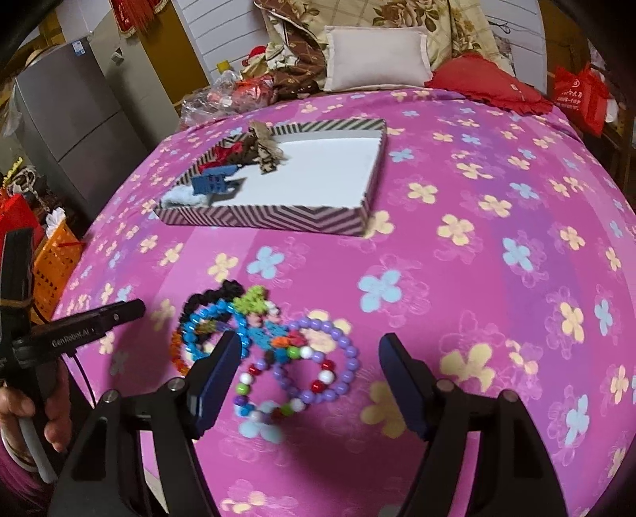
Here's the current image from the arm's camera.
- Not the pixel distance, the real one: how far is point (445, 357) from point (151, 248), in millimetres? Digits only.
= 406
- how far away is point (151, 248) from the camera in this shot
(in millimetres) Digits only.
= 332
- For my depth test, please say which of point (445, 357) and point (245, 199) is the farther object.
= point (245, 199)
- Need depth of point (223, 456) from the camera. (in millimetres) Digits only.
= 139
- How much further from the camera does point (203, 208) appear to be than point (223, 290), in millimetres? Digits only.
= 55
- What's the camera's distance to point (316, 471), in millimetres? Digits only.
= 122
